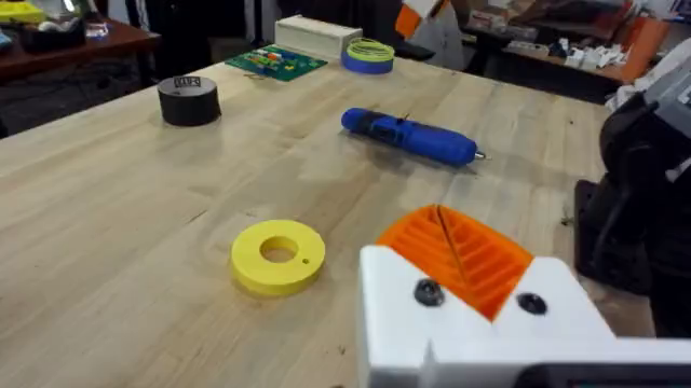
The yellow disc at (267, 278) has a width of 85 millimetres.
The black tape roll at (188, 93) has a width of 79 millimetres.
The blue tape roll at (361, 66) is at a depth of 842 millimetres.
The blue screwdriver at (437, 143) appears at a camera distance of 545 millimetres.
